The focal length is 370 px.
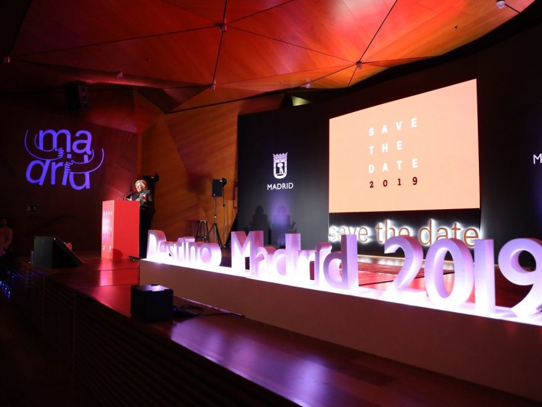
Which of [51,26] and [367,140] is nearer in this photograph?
[51,26]

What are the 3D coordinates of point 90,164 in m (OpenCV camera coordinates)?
(-4.19, -0.90, 8.73)

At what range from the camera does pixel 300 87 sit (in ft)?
29.0

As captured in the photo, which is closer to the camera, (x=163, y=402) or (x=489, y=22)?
(x=163, y=402)

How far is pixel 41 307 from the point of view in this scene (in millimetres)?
3897

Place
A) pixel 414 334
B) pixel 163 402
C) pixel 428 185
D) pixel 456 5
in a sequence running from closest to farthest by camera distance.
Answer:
pixel 414 334 → pixel 163 402 → pixel 456 5 → pixel 428 185

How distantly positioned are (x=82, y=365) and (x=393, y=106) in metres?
6.01

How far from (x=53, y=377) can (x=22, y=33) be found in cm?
531

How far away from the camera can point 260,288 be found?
87.3 inches

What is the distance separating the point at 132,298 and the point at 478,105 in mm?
5508

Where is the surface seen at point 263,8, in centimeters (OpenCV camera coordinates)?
(-11, -287, 542)

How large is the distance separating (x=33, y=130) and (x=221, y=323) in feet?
25.4

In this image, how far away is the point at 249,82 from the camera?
824 centimetres

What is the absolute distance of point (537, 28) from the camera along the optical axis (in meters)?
4.77

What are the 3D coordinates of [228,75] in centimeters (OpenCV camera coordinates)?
(-89, -270, 783)

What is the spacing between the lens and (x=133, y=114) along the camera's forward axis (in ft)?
30.5

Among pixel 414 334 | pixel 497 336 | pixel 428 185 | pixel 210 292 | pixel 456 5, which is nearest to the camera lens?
pixel 497 336

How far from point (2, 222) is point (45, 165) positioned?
1.53m

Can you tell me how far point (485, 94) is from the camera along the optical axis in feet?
17.7

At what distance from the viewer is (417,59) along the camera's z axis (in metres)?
7.03

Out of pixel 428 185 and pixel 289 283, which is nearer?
pixel 289 283

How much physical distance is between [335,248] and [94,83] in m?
6.24

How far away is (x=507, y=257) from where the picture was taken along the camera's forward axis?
130 cm
